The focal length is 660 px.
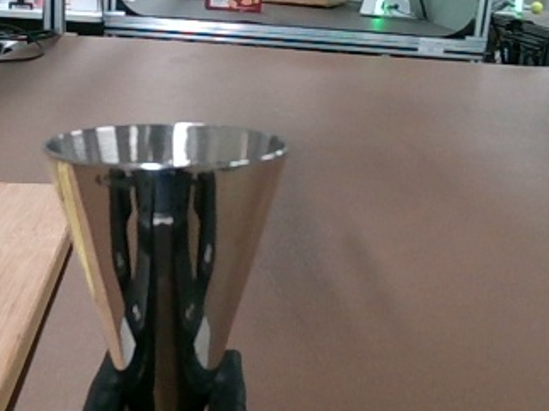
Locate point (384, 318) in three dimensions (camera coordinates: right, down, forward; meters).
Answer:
(0.060, 0.062, 0.380)

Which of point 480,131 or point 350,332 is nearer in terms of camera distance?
point 350,332

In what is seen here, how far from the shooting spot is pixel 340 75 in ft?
3.893

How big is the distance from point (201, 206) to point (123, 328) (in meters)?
0.029

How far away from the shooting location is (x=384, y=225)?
1.676 feet

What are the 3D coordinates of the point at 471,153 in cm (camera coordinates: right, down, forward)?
(21.2, -5.8, 73.3)

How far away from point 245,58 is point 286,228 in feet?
2.796

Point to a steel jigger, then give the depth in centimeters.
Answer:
(164, 265), 11.1 centimeters

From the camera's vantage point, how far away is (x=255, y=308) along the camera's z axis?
374mm

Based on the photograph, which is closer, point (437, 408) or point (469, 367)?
point (437, 408)

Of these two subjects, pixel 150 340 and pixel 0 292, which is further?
pixel 0 292

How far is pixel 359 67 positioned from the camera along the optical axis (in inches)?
51.13

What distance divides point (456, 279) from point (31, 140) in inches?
16.62

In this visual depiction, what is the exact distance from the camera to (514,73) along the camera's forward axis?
1378 millimetres

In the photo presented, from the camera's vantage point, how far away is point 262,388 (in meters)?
0.307

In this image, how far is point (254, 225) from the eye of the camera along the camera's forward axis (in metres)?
0.119

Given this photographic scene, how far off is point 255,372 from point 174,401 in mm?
197

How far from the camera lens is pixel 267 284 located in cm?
40.2
